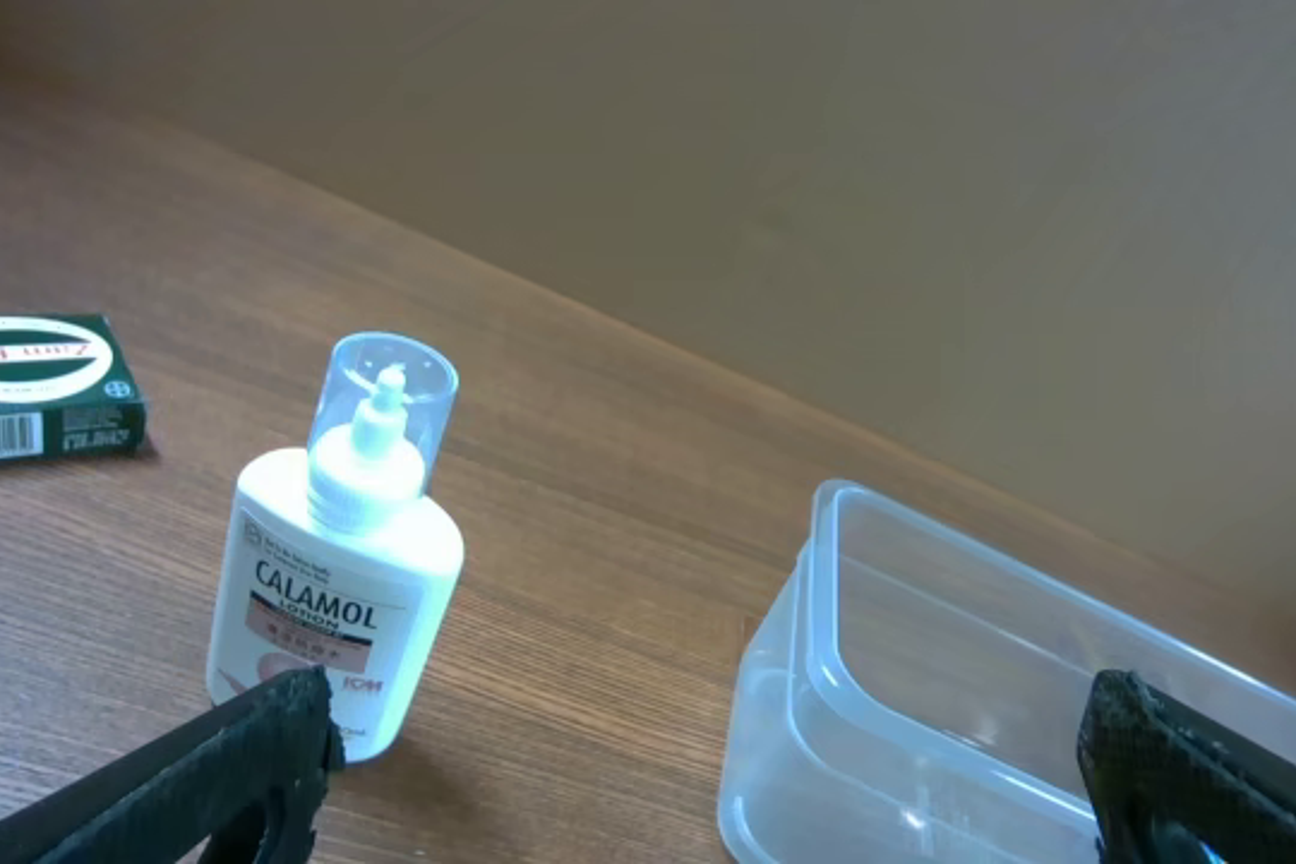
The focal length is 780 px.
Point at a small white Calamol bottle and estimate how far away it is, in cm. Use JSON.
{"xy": [344, 548], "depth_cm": 19.3}
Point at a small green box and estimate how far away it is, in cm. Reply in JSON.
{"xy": [42, 394], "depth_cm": 27.6}
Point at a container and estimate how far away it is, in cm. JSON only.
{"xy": [927, 656], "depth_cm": 36.7}
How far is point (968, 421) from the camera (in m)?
0.65
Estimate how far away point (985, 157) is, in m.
0.54
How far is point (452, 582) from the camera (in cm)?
21.3
